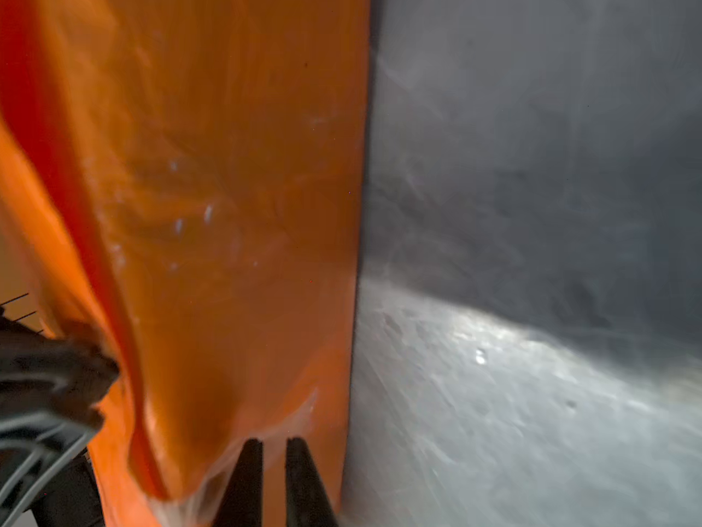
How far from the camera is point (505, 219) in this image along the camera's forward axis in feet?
0.31

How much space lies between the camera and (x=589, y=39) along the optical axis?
0.242ft

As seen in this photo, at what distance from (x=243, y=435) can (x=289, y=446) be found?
1.4cm

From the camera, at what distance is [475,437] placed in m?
0.12

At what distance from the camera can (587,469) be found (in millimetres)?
106

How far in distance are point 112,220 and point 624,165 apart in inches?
3.53

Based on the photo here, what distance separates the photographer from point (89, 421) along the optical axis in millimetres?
69

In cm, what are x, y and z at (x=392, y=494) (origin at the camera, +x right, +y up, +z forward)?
(1.5, -8.7, 16.0)

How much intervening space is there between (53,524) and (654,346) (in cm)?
51.9

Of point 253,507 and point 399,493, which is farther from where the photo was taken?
point 399,493

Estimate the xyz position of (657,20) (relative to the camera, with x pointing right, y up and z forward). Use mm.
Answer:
(48, 37, 69)

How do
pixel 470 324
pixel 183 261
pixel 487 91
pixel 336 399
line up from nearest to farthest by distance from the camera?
1. pixel 183 261
2. pixel 487 91
3. pixel 470 324
4. pixel 336 399

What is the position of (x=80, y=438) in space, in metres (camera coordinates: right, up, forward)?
(-0.058, -0.035, 0.070)

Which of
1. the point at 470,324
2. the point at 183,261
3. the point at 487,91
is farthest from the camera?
the point at 470,324

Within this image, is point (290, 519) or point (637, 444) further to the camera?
point (637, 444)

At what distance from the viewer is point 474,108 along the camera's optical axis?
88 mm

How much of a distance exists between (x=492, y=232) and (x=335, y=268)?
0.04 meters

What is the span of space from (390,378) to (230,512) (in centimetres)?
7.7

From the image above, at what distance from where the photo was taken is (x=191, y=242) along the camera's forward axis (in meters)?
0.06

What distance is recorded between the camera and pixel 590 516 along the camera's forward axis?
0.11 metres

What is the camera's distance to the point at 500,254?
0.10m

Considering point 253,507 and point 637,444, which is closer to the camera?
point 253,507

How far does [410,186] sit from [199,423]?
7.6cm
